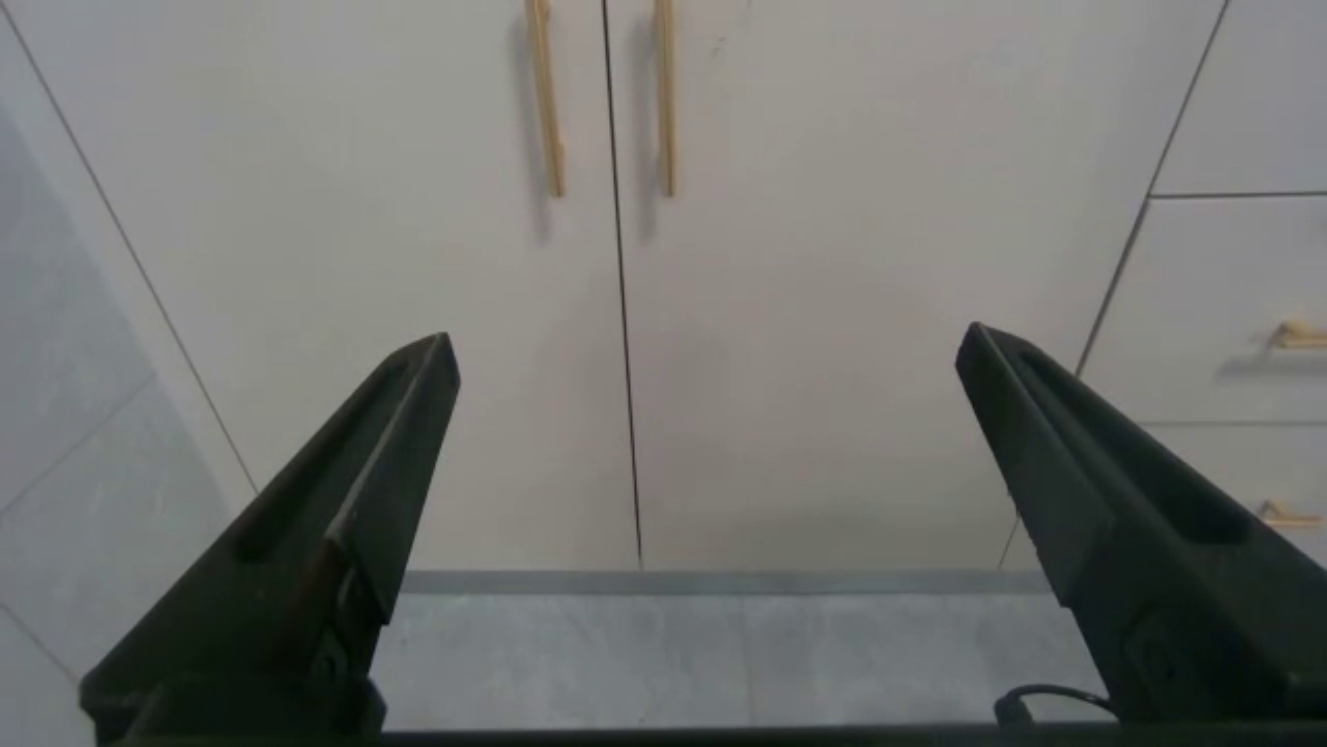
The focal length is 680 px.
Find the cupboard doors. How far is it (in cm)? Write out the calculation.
Position in the image: (871, 312)
Edge pixels: (629, 285), (1106, 285)
Size in the image = 1106 - 629 = 477 px
Real size: about 35.5 cm
Depth = focal length * real size / size in the image = 680 * 35.5 / 477 = 50.6 cm
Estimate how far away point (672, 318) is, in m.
0.52
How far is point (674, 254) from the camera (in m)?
0.49
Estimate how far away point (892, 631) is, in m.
0.73
